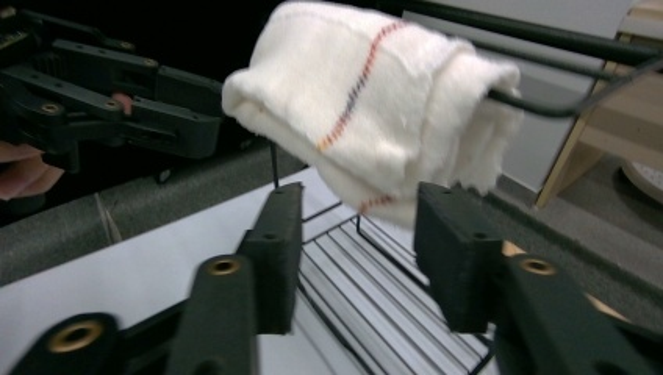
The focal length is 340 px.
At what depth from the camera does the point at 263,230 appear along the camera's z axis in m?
0.076

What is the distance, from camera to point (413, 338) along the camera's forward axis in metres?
0.324

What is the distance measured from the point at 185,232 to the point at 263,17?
1.146 meters

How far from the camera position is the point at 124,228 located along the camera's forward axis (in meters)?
1.316

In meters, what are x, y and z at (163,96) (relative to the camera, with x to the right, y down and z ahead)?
(-0.098, -0.054, 0.199)

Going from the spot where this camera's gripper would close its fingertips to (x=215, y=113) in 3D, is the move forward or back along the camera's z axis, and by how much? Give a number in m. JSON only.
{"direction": "forward", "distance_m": 0.094}

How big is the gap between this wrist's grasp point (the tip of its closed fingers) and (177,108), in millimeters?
117

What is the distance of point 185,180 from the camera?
154.7 centimetres

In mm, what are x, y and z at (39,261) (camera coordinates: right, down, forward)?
(-1024, 262, 1187)

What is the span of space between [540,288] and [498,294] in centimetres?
1.2

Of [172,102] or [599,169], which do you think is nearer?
[172,102]

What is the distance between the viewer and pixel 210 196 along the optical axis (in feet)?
4.835

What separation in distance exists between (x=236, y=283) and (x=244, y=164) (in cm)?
165.1

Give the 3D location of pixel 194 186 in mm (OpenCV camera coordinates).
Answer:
(-609, -3, 1517)

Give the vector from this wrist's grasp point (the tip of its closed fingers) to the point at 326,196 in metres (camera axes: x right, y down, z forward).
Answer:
(-0.016, 0.006, 0.371)

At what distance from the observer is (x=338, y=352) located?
31.3 centimetres

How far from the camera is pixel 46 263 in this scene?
1.185 m

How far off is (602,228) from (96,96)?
5.369 ft

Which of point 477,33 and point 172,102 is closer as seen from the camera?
point 172,102

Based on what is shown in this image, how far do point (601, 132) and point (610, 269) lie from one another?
473 millimetres

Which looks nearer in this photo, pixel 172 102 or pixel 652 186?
pixel 172 102

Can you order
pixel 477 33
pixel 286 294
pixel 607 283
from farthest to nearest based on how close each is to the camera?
pixel 477 33 > pixel 607 283 > pixel 286 294

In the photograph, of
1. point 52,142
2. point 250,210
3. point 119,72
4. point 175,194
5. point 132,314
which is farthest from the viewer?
point 175,194

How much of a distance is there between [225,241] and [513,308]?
1.277ft

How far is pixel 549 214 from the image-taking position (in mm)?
1357

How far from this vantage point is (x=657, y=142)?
1025 mm

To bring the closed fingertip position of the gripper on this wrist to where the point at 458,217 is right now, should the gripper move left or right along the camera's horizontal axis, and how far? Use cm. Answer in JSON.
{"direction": "right", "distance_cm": 2.3}
